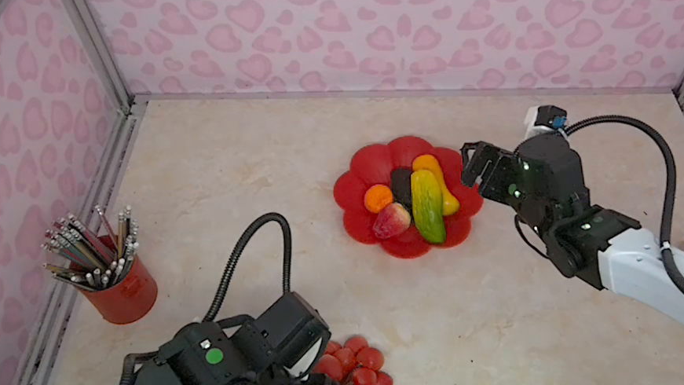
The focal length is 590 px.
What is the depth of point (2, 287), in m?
0.890
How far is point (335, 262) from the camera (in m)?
0.991
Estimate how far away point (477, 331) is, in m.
0.909
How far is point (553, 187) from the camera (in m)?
0.661
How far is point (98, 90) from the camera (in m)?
1.190
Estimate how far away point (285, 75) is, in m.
1.237
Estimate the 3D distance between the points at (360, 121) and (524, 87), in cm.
36.6
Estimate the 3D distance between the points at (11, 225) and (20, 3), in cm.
35.4
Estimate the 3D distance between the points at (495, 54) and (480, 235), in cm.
38.8
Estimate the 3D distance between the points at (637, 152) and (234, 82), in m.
0.830
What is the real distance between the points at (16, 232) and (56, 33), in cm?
35.7
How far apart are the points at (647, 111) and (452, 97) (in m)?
0.402
